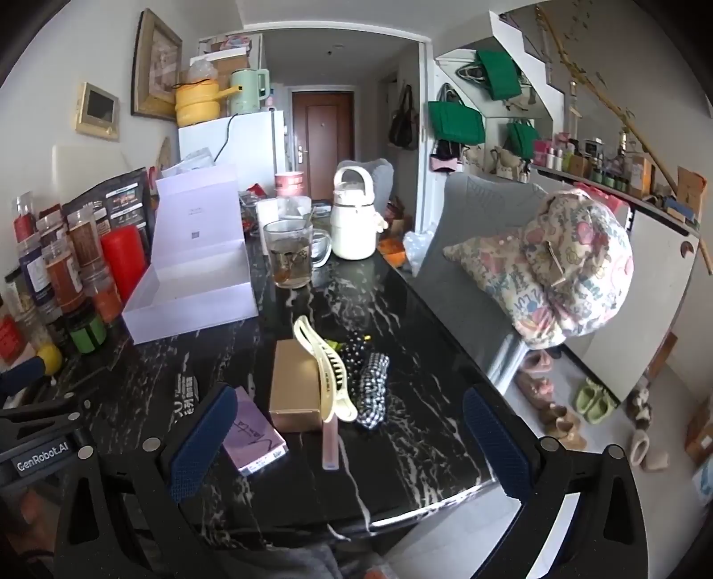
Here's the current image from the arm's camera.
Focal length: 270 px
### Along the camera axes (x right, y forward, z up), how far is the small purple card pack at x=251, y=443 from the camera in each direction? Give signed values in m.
[-0.088, 0.209, -0.123]

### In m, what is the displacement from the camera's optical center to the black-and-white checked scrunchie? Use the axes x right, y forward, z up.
[0.018, 0.238, -0.088]

